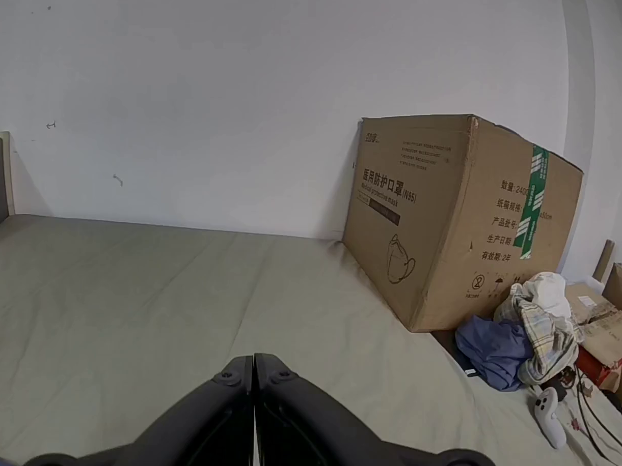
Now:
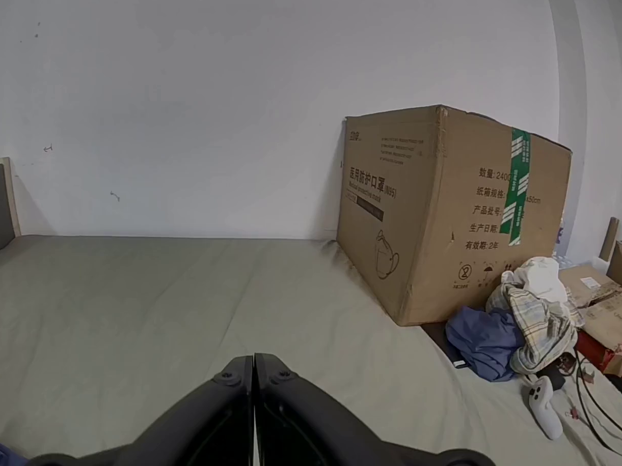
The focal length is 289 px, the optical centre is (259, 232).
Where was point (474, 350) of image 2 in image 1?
[485, 359]
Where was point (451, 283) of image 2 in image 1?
[464, 292]
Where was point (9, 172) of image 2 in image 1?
[8, 147]
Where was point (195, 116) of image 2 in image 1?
[210, 103]
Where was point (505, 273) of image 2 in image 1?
[514, 285]
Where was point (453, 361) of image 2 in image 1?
[464, 370]
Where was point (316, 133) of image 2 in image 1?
[331, 131]
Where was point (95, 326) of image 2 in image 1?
[95, 317]
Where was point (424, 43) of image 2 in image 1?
[444, 52]
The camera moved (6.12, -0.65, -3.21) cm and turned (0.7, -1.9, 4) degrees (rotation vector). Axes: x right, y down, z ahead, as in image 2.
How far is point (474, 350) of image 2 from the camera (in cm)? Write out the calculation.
In image 1: (485, 359)
Lens distortion: too large to triangulate
Depth by eye ≈ 45.8 cm
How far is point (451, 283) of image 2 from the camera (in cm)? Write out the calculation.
In image 1: (464, 292)
Lens distortion: too large to triangulate
Depth by eye ≈ 57.5 cm
